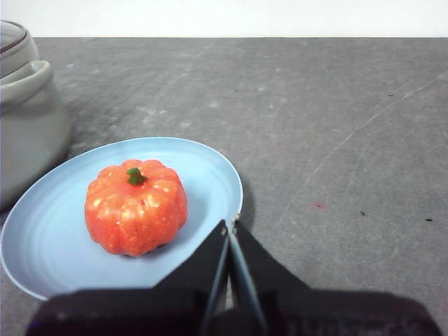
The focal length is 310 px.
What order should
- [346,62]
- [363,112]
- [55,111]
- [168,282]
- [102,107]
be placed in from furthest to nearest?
[346,62]
[102,107]
[363,112]
[55,111]
[168,282]

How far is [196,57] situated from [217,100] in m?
0.203

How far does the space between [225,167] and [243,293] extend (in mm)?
225

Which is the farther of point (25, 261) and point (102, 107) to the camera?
point (102, 107)

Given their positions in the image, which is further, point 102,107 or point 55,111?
point 102,107

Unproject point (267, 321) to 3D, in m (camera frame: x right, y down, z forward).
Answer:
(0.008, 0.032, 0.066)

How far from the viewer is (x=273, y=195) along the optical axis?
1.002 ft

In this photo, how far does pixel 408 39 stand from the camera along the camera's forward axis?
634mm

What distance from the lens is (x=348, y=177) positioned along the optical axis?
318 mm

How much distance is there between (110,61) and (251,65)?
11.39 inches

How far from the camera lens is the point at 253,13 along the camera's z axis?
0.695m

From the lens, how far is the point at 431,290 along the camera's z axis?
220 mm

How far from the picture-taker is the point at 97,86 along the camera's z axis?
54.7cm

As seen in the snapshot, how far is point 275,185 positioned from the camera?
0.316m

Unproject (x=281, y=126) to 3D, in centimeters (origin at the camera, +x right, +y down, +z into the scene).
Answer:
(6.7, -5.2, 40.5)

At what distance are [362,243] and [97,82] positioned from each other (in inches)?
19.77

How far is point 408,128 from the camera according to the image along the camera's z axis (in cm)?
38.0

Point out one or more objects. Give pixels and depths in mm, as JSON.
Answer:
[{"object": "pumpkin", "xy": [136, 207], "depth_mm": 226}, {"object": "plate", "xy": [42, 237], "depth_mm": 272}]
